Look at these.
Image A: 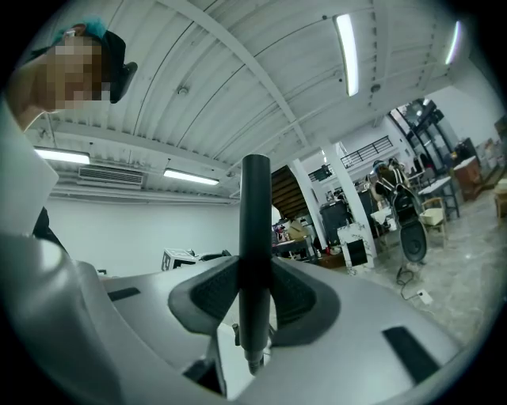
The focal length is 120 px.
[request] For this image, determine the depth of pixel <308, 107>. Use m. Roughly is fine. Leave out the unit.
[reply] 1.6
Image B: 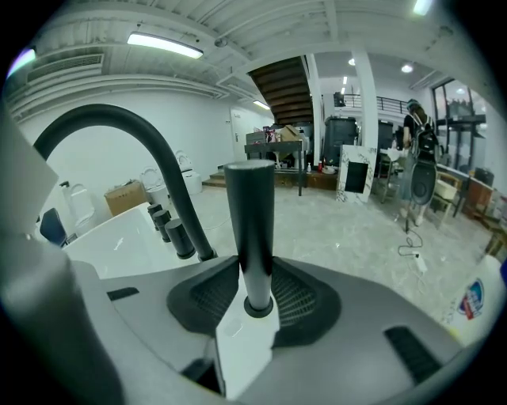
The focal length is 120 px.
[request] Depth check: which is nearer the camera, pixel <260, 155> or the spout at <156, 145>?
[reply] spout at <156, 145>
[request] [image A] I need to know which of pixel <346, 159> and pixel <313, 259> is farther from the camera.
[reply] pixel <346, 159>
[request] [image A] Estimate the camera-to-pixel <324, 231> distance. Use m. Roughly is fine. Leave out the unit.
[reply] 2.6
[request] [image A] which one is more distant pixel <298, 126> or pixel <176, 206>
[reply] pixel <176, 206>
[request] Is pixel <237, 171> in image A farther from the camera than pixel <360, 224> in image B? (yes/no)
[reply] Yes
